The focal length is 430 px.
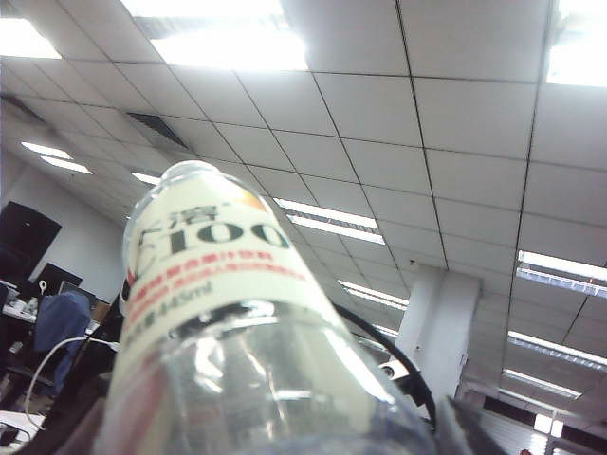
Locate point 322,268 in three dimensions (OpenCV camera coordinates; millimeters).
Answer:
(148, 527, 5631)

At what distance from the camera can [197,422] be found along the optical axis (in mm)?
72

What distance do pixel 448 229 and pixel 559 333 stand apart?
1.960m

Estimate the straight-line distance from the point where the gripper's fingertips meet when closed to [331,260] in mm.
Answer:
5132

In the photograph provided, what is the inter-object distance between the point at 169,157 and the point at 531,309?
3836 mm

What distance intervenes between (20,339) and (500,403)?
17.862 ft

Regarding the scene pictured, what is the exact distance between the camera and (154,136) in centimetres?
405.4

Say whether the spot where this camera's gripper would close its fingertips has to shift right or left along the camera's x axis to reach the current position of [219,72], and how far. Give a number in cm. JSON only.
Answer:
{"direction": "left", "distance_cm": 58.7}

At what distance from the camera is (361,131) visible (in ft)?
9.041

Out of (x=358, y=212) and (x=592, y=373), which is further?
(x=592, y=373)

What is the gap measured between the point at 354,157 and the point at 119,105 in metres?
2.182

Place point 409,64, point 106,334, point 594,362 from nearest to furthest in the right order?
1. point 106,334
2. point 409,64
3. point 594,362

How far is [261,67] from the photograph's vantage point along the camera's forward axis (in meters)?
2.602

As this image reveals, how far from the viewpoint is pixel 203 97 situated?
313.3 cm

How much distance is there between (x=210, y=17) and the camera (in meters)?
2.357

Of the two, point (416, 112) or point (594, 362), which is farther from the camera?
point (594, 362)

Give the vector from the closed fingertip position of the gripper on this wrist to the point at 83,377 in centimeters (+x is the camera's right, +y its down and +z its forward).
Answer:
(-58.1, 34.9, 102.8)

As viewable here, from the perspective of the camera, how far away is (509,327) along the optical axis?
186.20 inches

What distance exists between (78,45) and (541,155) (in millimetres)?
3200

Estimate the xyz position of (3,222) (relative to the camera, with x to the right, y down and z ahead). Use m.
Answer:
(-4.181, -0.086, 5.858)

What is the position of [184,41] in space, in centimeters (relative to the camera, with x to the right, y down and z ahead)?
(-77.0, -113.5, 261.9)

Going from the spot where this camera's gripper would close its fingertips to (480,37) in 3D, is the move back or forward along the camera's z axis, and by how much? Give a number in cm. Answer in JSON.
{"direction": "forward", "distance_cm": 177.8}

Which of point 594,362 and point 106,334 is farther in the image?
point 594,362

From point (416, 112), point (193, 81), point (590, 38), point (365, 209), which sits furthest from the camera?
point (365, 209)

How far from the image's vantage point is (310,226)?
14.672ft

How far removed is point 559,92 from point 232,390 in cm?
229.1

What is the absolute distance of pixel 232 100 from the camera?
3.025 meters
